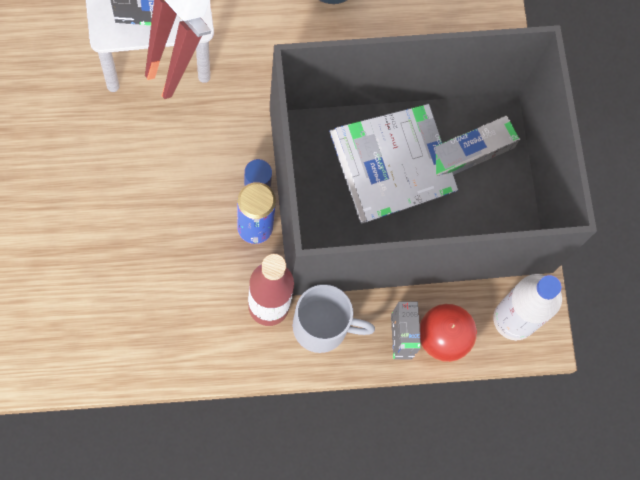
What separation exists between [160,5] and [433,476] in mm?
1409

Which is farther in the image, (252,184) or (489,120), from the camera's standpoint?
(489,120)

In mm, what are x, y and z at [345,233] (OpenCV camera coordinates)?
(38, -10, 1733)

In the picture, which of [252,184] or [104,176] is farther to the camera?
[104,176]

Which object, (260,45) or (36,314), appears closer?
(36,314)

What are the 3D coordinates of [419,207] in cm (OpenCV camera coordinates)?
(15.1, -4.9, 175.3)

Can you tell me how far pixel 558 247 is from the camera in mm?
1594

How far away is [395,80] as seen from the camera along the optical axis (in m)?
1.715

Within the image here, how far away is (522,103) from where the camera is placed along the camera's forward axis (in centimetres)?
180.0

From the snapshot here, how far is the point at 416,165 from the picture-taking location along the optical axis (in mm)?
1706

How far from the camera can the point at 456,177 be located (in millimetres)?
1771

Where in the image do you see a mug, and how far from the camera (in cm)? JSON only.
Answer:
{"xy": [325, 319], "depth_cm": 169.3}

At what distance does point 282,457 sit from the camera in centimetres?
242.3

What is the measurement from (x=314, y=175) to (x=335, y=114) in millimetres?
105

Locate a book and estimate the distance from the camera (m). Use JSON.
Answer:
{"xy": [391, 162], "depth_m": 1.674}

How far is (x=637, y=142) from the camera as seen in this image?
2.680 meters

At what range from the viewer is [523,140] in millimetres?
1796

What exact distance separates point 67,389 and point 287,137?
48.1cm

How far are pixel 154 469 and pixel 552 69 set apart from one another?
1242 mm
